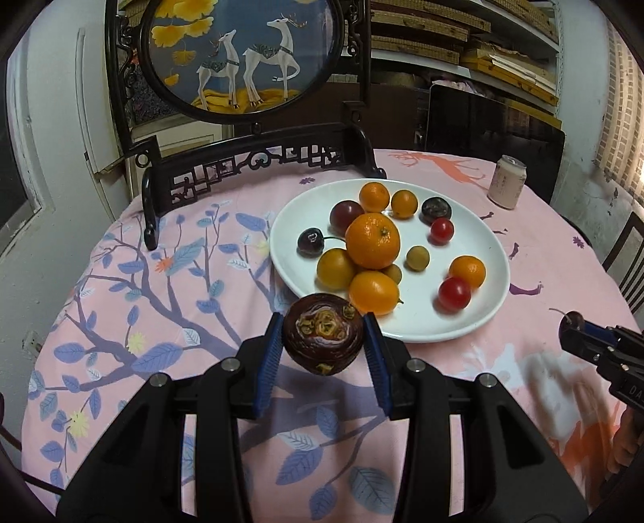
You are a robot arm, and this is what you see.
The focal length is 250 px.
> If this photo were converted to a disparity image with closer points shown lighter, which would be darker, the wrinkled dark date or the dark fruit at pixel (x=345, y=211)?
The dark fruit.
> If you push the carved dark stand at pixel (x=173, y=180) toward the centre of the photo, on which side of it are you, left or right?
Left.
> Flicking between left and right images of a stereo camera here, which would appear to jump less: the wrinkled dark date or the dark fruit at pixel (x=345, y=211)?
The dark fruit.
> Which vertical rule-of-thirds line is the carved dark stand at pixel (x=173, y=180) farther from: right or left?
Right.
